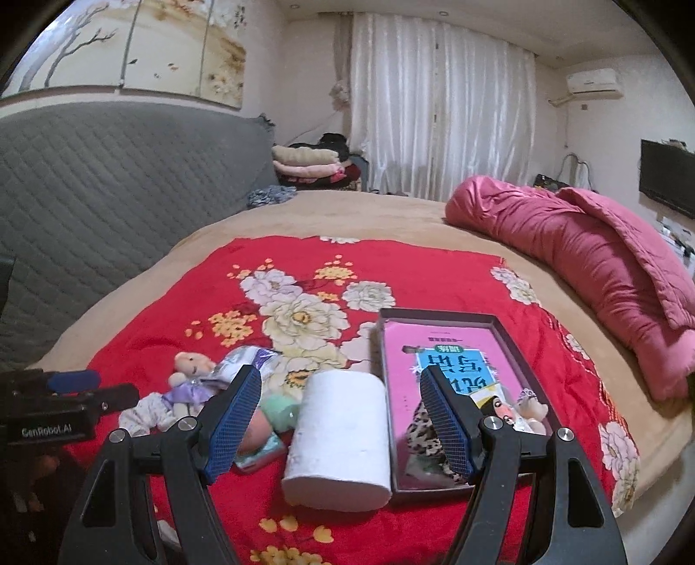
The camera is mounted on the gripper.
[INFO] pixel 256,84 camera distance: 1.7 m.
[INFO] direct distance pixel 396,100–pixel 256,84: 1.4 m.
[INFO] pixel 387,334 or pixel 396,100 in front: Pixel 387,334.
[INFO] lens-to-pixel 440,516 distance: 0.2 m.
